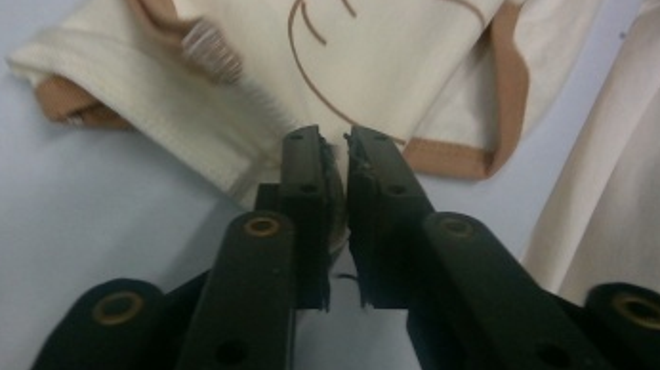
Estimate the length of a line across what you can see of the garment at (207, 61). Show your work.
Actual size ≈ 17.1 cm
Edge pixels: (10, 61), (571, 61)
Apparent size = 571 - 10 = 561 px
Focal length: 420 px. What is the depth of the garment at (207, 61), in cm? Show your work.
Depth = focal length × actual size / apparent size = 420 × 17.1 / 561 = 12.8 cm
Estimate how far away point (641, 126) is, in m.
0.164
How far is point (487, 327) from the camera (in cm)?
5.0
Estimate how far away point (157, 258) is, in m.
0.103
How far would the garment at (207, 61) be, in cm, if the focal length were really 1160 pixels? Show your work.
Depth = focal length × actual size / apparent size = 1160 × 17.1 / 561 = 35.4 cm
